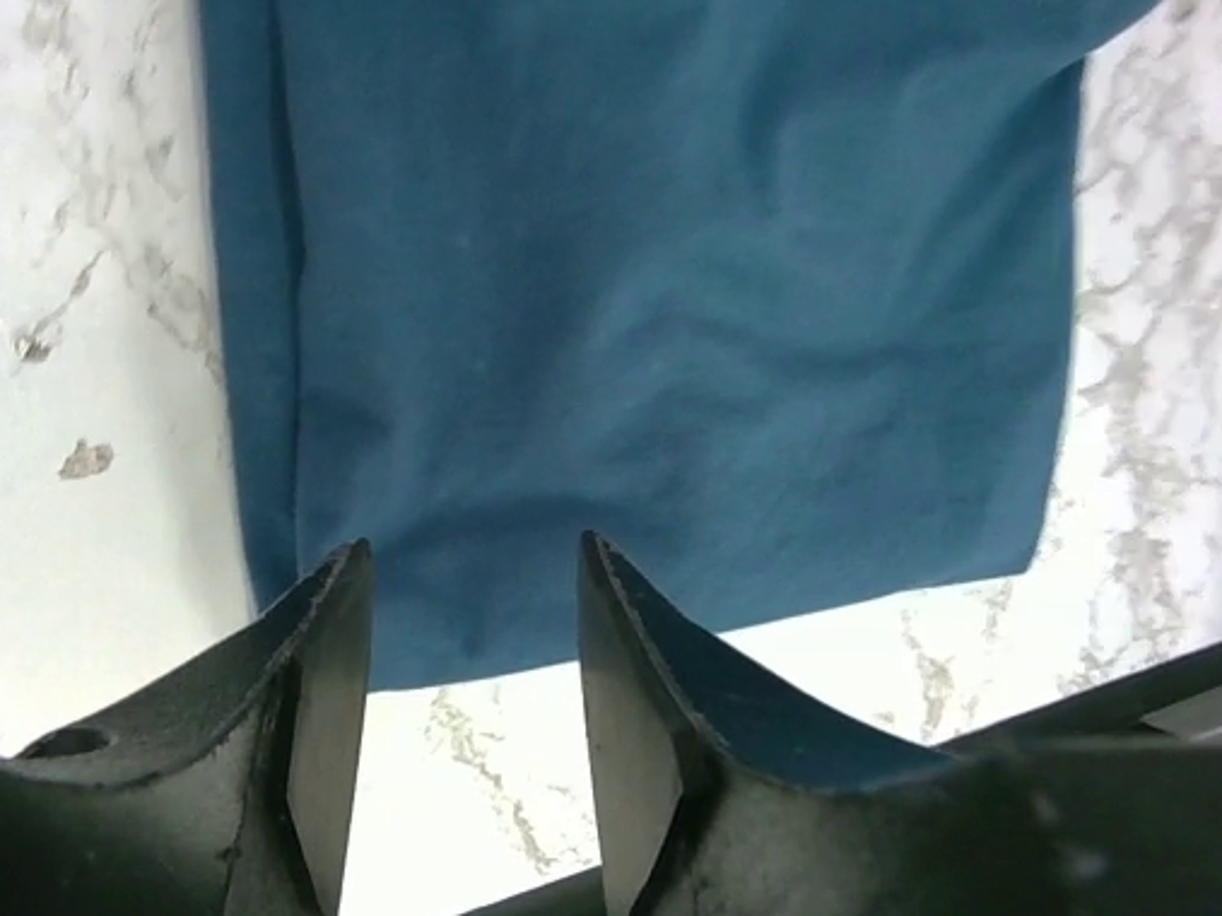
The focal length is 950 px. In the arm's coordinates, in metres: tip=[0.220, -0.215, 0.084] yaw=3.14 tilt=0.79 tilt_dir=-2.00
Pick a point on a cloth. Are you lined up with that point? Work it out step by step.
Cloth: at (642, 191)
Where the gripper would land if lowered vertically: (369, 493)
Gap right in the image: about 0.065 m
Gap up in the image: about 0.064 m
Image right, in the arm's axes = (cos(yaw), sin(yaw)) = (cos(3.14), sin(3.14)) = (-1.000, 0.002)
Image up, in the arm's axes = (-sin(yaw), cos(yaw)) = (-0.002, -1.000)
Move = gap right * image right + gap up * image up = 0.065 * (-1.000, 0.002) + 0.064 * (-0.002, -1.000) = (-0.065, -0.064) m
Target = tip + move = (0.220, -0.215) + (-0.065, -0.064) = (0.155, -0.279) m
Length of the move = sqrt((-0.065)^2 + (-0.064)^2) = 0.091 m
Lined up (within 0.02 m)? 0.091 >= 0.02, so no
